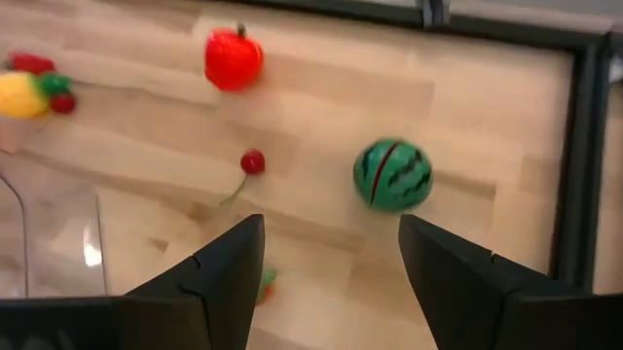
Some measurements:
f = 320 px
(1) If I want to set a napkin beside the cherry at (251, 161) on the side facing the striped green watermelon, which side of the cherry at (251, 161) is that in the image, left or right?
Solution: Right.
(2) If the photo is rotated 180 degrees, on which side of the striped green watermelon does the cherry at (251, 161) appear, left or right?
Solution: Right.
